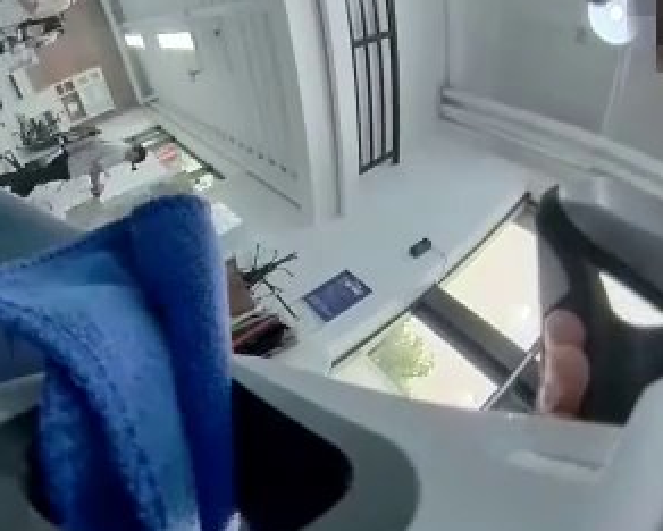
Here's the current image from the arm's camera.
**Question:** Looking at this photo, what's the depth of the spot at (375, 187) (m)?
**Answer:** 3.65 m.

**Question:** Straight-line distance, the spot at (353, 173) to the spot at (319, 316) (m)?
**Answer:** 1.35 m.

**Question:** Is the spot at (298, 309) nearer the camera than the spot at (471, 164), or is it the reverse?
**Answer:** The spot at (298, 309).

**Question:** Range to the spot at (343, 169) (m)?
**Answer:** 3.05 m.

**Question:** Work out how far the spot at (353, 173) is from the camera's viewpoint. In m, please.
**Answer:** 3.17 m.

